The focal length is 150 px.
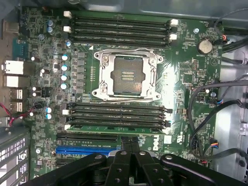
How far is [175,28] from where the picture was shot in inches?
8.33

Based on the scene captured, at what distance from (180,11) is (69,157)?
27.0cm

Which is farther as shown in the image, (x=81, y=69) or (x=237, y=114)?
(x=237, y=114)

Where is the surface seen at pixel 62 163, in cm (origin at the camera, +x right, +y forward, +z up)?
(-9.1, 22.6, -10.4)

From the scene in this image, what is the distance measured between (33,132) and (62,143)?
0.046 metres

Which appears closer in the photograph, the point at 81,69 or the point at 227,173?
the point at 81,69

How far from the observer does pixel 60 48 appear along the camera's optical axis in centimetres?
22.3

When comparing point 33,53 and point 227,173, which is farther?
point 227,173

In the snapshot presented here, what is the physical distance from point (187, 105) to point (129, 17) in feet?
0.520

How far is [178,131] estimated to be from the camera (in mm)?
237

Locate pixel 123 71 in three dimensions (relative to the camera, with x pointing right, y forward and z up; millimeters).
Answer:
(0, 225, 35)

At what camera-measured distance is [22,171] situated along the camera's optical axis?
0.216m

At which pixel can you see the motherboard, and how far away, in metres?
(182, 77), 0.232 metres

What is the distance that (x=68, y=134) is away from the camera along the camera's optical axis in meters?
0.230

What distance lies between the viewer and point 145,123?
231 mm

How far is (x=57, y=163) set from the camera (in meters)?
0.228

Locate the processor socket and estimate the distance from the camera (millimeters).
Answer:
(126, 73), 226 millimeters

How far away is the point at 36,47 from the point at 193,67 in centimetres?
23.6

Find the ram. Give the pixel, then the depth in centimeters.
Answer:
(116, 125), 23.1 centimeters

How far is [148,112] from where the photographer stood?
23.1 cm
